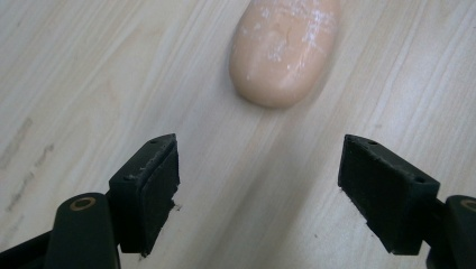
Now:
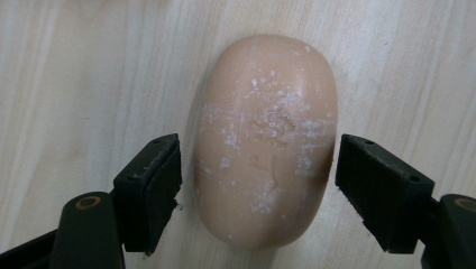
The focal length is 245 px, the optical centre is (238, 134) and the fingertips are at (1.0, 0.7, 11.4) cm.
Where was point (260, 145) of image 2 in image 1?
[282, 18]
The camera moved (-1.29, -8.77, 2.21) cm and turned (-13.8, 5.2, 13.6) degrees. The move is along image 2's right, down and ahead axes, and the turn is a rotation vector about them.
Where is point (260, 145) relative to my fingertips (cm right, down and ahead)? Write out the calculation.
In image 1: (282, 18)
Lens distortion: small
With the camera's turn undone = (282, 18) rotated by (13.8, -5.2, -13.6) degrees = (224, -70)
Disparity in y = -70 - 145 = -215 px
Pixels from centre = -70 - 134 = -204 px
Depth = (focal length * move down - pixels from centre * move ahead) / disparity = (245 * (-8.77) - (-204) * 2.21) / (-215) = (-2148.65 - (-450.84)) / (-215) = -1697.81 / (-215) = 7.9 cm
Right of the camera = (x - centre x) * depth / focal length = (260 - 238) * 7.9 / 245 = 0.7 cm
Down from the camera = (y - centre y) * depth / focal length = (145 - 134) * 7.9 / 245 = 0.4 cm
Offset = (right, down, depth) - fingertips = (0.7, 0.4, 7.9) - (1.0, 0.7, 11.4) = (-0.3, -0.3, -3.5) cm
Between the fingers? maybe
